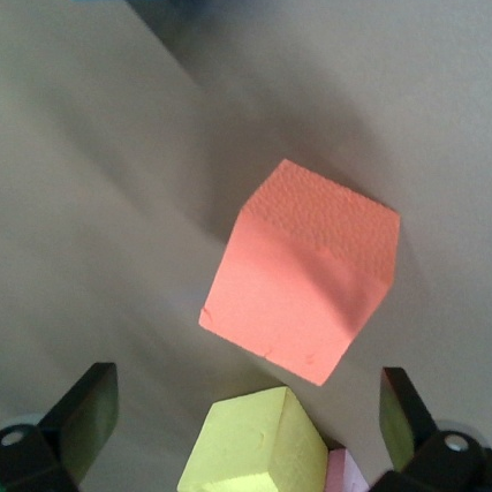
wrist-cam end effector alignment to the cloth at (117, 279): not found
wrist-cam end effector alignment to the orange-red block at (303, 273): right: 2.0 centimeters / up: 4.3 centimeters
